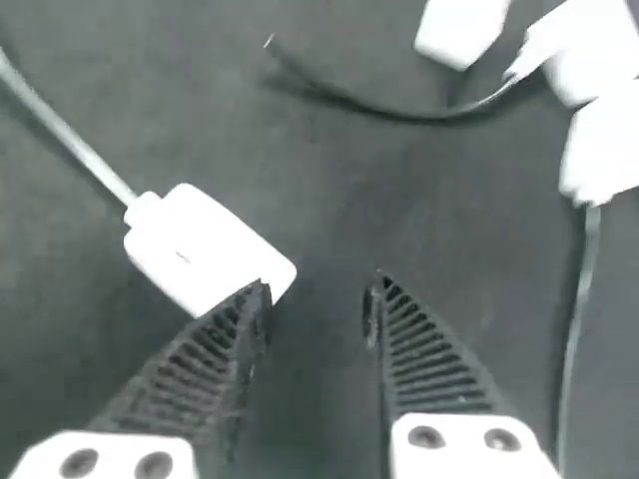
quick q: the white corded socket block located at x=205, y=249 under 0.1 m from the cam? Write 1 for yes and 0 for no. 0
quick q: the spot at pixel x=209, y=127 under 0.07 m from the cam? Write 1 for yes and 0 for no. 0
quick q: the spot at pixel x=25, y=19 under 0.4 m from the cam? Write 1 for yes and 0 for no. 1
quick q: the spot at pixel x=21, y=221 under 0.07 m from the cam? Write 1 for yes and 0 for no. 0
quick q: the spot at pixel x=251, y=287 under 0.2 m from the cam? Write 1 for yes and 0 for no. 1
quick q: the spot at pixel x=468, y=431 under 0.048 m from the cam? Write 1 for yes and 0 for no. 0
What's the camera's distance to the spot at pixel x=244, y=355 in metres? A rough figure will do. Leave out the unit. 0.11
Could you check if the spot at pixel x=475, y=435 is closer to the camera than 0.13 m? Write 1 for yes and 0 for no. 1
